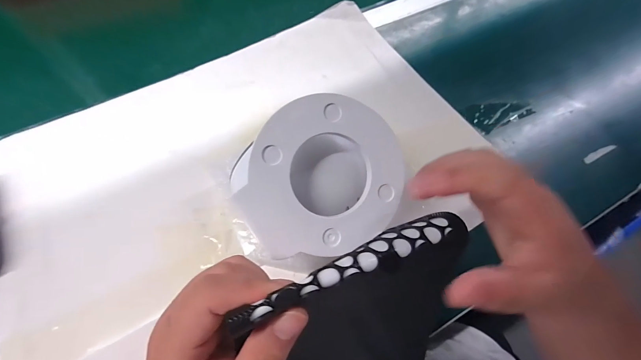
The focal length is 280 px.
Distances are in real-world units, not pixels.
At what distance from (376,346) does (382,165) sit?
0.181 meters

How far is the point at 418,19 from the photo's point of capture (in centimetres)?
41.4

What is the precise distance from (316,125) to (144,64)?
740 mm

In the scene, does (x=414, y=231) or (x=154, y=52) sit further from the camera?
(x=154, y=52)

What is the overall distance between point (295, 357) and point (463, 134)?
296mm

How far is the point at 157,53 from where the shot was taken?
70.9cm

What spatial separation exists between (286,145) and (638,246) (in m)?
1.672

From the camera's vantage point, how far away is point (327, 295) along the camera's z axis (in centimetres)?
27.6

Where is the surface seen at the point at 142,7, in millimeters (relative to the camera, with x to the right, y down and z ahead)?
(-400, -387, 635)

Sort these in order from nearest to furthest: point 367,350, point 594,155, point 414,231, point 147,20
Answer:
point 414,231 < point 367,350 < point 594,155 < point 147,20

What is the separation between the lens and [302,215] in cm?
16.2

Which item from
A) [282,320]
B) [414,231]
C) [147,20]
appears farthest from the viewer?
[147,20]

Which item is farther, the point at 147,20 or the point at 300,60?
the point at 147,20

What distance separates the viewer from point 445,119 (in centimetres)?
34.6

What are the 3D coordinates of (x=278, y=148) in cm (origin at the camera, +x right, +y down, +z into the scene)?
(-2.3, -1.7, 15.6)

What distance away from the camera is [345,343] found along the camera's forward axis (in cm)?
26.0

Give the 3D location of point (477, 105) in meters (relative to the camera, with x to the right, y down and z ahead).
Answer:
(0.196, -0.093, 0.353)

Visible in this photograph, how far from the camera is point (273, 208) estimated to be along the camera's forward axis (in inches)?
6.34

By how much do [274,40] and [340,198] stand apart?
30.3 centimetres

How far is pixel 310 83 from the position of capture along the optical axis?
1.195ft

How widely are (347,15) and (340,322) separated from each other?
0.391 meters

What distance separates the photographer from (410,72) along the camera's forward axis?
1.211 feet
